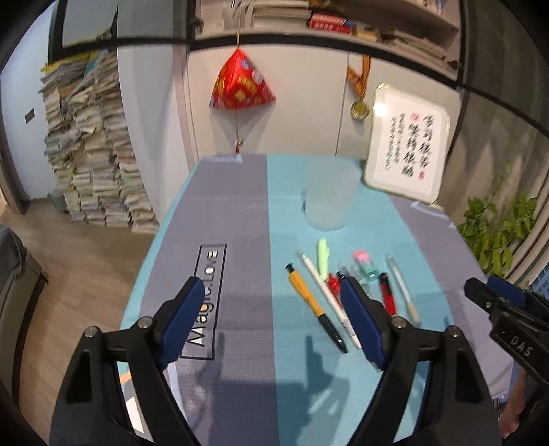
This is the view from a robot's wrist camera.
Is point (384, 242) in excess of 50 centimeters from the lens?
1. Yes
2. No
2.
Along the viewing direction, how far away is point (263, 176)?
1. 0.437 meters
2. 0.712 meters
1.
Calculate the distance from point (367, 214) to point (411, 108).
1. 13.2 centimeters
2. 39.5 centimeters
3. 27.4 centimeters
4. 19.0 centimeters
3.
